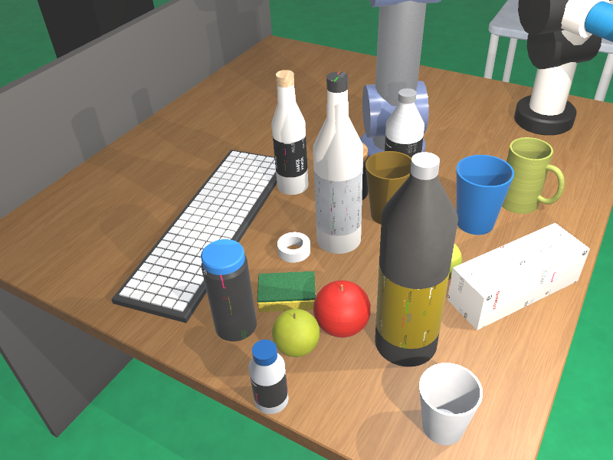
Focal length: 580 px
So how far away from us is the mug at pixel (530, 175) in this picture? 97.9 cm
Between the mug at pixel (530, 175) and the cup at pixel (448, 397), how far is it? 43.7 cm
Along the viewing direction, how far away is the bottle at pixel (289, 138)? 102.2 cm
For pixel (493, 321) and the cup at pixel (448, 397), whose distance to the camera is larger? pixel (493, 321)
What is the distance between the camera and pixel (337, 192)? 89.2 cm
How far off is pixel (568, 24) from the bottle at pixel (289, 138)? 50.1 cm
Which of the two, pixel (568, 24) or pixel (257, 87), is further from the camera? pixel (257, 87)
